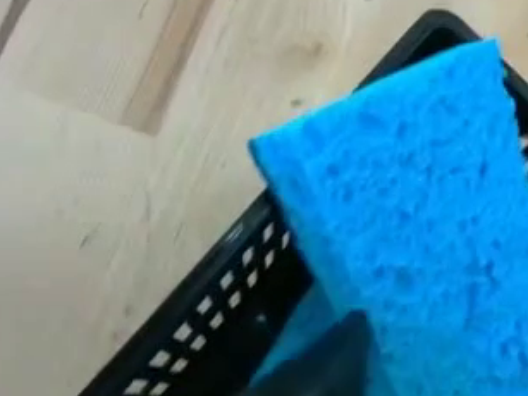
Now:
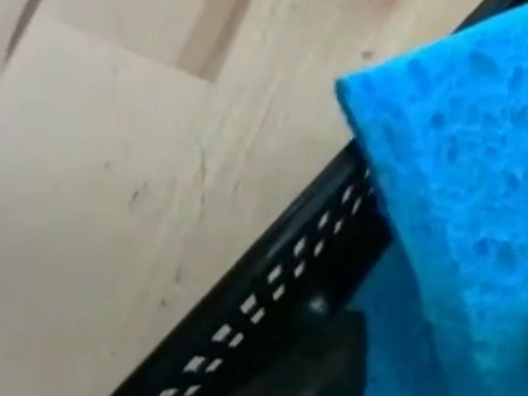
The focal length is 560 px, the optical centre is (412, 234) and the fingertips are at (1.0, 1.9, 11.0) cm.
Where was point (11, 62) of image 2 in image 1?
out of view
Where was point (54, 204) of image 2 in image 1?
[11, 249]
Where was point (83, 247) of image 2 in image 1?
[39, 286]
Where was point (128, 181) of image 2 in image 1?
[78, 226]
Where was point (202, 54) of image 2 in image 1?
[144, 110]
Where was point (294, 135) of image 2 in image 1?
[232, 178]
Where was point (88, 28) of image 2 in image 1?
[39, 93]
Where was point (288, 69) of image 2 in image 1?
[223, 119]
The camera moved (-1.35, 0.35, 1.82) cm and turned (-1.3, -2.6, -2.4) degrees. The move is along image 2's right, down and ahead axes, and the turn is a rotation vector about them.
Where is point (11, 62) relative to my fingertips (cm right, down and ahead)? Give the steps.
Same point in image 1: out of view, so can't triangulate
Depth ≈ 12.2 cm
Right of the camera ≈ -8.9 cm
Down from the camera ≈ -3.8 cm
From the fingertips = (right, down, depth) - fingertips = (-8.9, -3.8, 12.2) - (1.0, 1.9, 11.0) = (-9.9, -5.7, 1.2) cm
Between the fingers? no
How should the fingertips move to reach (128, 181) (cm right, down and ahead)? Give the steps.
Same point in image 1: (78, 226)
Lens distortion: small
Without the rotation = (78, 226) rotated by (1.3, 2.6, 2.4) degrees = (112, 201)
Shift in y = 201 - 181 = 20 px
Pixels from centre = 201 - 234 = -33 px
Depth = (focal length · move down - pixels from centre · move ahead) / shift = (560 · 0.35 - (-33) · 1.82) / 20 = (196 - (-60.06)) / 20 = 256.06 / 20 = 12.8 cm
Right of the camera = (x - centre x) · depth / focal length = (128 - 412) · 12.8 / 560 = -6.5 cm
Down from the camera = (y - centre y) · depth / focal length = (181 - 234) · 12.8 / 560 = -1.2 cm
From the fingertips = (right, down, depth) - fingertips = (-6.5, -1.2, 12.8) - (1.0, 1.9, 11.0) = (-7.5, -3.1, 1.8) cm
Between the fingers? no
